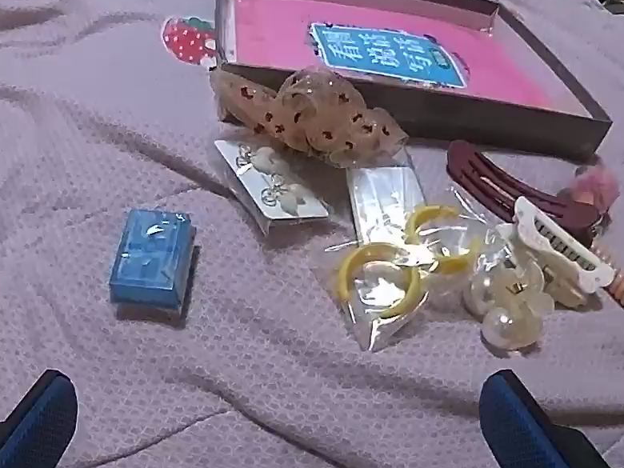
Input: If I stand where the camera is, which way do I move my hand to go from the maroon clip to the dotted bow, right or left?
Output: left
Input: From the camera, which is not to the right of the other, the maroon clip or the dotted bow?
Output: the dotted bow
Input: Zoomed in at the top of this image and scrolling down, which of the maroon clip or the dotted bow comes into view first?
Output: the dotted bow
Input: Would the blue box at (151,258) sit on the right once the photo is rotated through 180 degrees?
Output: yes
